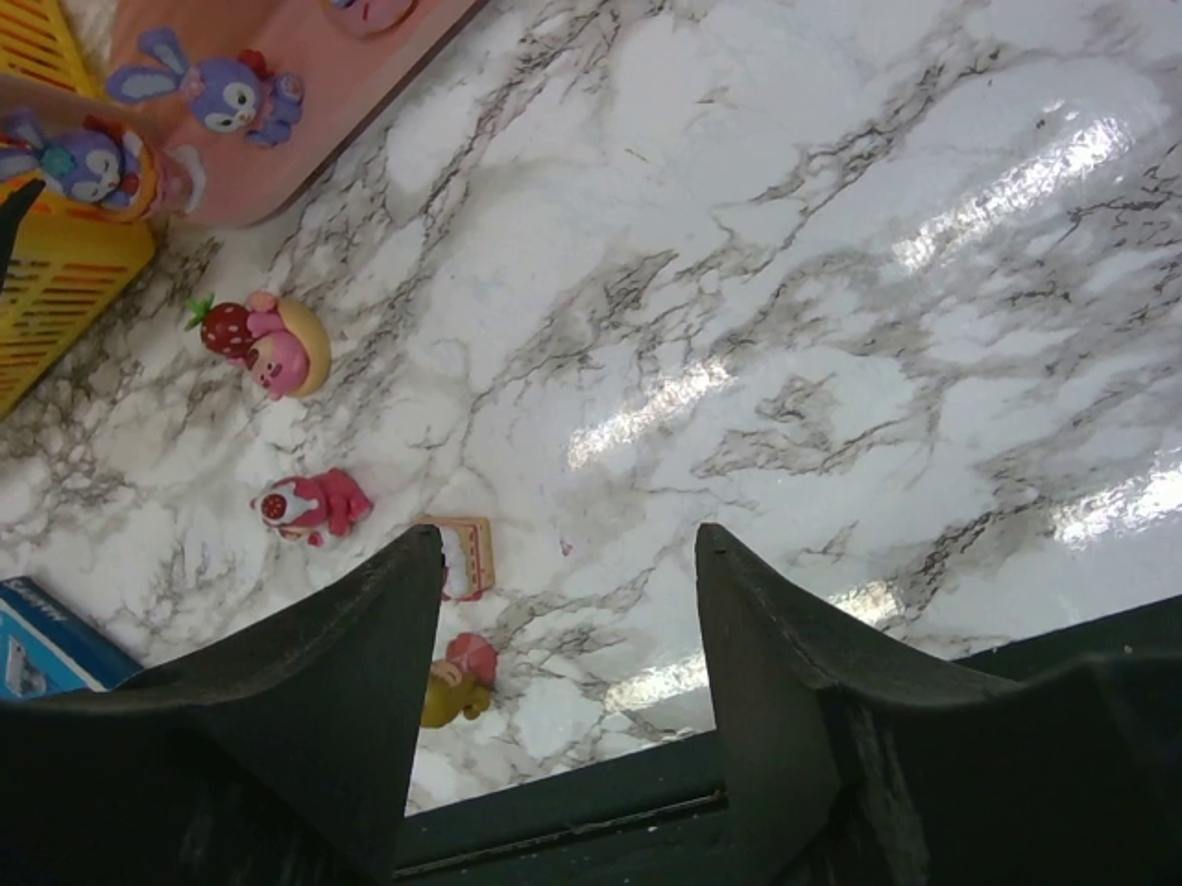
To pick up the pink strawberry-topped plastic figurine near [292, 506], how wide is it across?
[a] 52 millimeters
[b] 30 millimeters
a
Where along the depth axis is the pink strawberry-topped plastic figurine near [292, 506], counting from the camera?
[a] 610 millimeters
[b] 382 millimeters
b
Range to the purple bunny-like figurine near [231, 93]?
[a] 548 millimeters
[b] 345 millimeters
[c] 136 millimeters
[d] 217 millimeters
b
